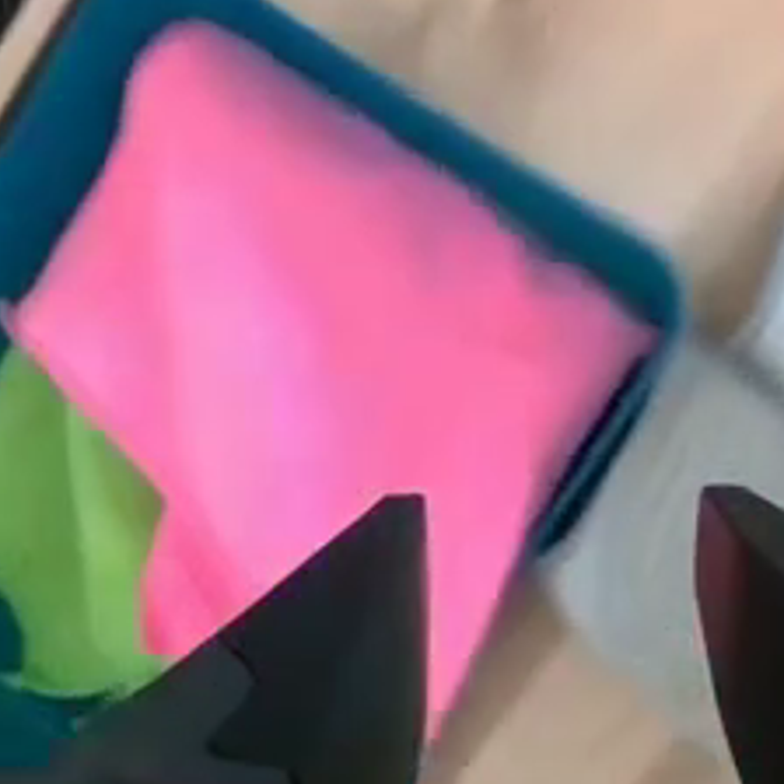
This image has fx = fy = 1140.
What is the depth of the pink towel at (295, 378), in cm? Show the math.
Physical span ≈ 15.6 cm
Edges: (148, 647), (416, 159)
Span in the image = √((416 - 148)² + (647 - 159)²) = 557 px
Depth = focal length · physical span / span in the image = 1140 · 15.6 / 557 = 31.9 cm
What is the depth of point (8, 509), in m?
0.359
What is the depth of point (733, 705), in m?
0.095
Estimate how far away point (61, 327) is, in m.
0.326
